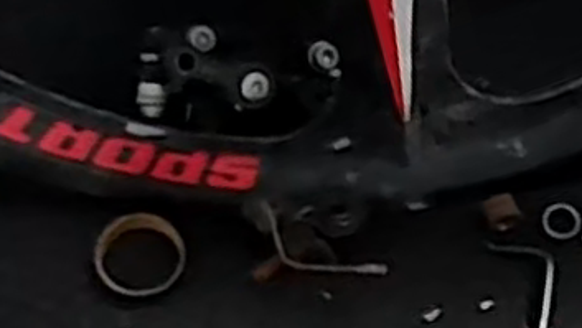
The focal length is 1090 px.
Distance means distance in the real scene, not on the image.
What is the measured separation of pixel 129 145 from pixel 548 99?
15.5cm

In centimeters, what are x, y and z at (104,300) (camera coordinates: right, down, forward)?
(-6.7, 4.9, 39.3)

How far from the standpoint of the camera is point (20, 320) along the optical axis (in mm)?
388

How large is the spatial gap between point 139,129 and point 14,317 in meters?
0.08

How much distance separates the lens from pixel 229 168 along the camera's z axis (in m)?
0.41

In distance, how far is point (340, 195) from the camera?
0.41 m

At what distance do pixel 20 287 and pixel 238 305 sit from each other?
0.259 ft

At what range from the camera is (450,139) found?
1.347ft

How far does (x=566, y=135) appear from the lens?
403 millimetres

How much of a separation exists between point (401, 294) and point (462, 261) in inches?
1.03

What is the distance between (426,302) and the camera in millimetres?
397

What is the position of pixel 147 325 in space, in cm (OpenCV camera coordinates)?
(-5.1, 5.8, 38.9)

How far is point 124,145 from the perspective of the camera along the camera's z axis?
0.40 metres

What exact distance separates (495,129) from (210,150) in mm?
108

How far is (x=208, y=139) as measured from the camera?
40.4 centimetres

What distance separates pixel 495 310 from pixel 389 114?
0.08 metres

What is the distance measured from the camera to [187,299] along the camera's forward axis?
39.3 centimetres

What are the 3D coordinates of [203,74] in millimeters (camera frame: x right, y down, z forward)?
(-31, -32, 386)
